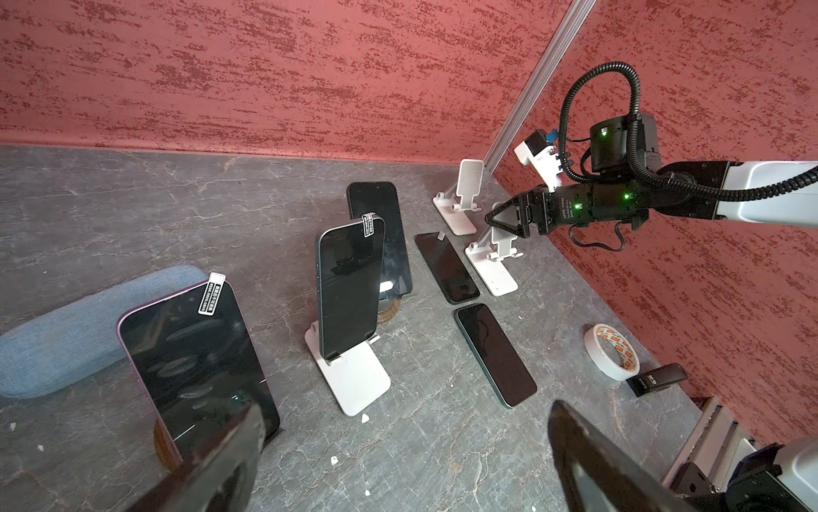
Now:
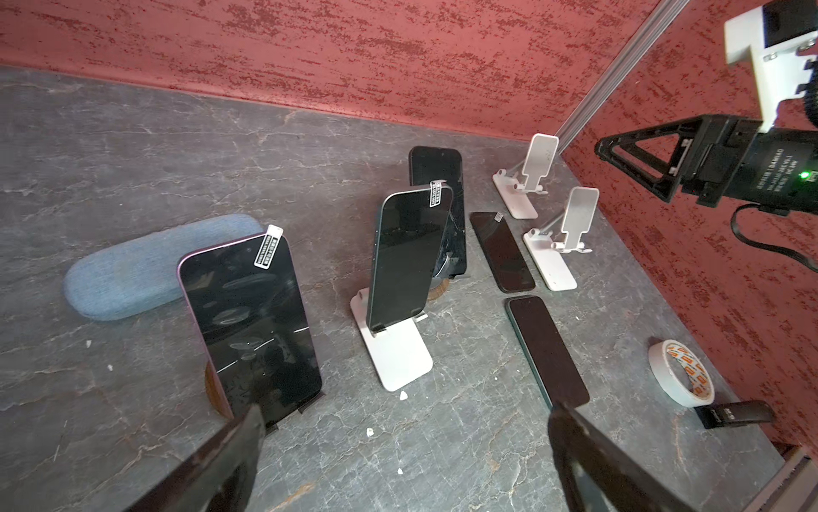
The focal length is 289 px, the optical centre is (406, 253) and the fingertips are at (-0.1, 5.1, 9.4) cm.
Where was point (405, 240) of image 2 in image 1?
[357, 268]
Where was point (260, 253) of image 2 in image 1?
[204, 300]
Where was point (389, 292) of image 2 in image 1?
[341, 321]
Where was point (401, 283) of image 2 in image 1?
[353, 310]
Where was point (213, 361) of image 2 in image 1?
[162, 418]
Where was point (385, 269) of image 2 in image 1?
[339, 299]
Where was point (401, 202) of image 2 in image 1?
[351, 233]
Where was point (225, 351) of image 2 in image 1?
[174, 403]
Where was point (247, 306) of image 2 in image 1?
[194, 354]
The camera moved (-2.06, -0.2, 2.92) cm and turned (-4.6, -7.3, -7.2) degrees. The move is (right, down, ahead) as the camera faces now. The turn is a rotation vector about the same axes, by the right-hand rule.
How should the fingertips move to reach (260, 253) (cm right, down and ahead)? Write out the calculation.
In image 1: (204, 300)
Lens distortion: small
Corrected for the turn = (204, 300) rotated by (4.6, 7.3, 7.2) degrees = (253, 253)
Parallax in x = 253 − 260 = -7 px, too small to triangulate
Depth ≈ 20.9 cm
Right of the camera = (x − centre x) × depth ÷ focal length = (260 − 406) × 20.9 ÷ 289 = -10.6 cm
Down from the camera = (y − centre y) × depth ÷ focal length = (253 − 253) × 20.9 ÷ 289 = 0.0 cm
Offset = (right, down, depth) − fingertips = (-10.6, 0.0, 20.9) − (-0.1, 5.1, 9.4) = (-10.5, -5.1, 11.5) cm
Between the fingers? no
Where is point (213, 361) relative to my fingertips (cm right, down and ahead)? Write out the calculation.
In image 1: (162, 418)
Lens distortion: small, but non-square pixels can throw off triangulation
Depth ≈ 20.0 cm
Right of the camera ≈ -13.4 cm
Down from the camera ≈ 7.0 cm
Offset = (right, down, depth) − fingertips = (-13.4, 7.0, 20.0) − (-0.1, 5.1, 9.4) = (-13.3, 1.9, 10.6) cm
Between the fingers? no
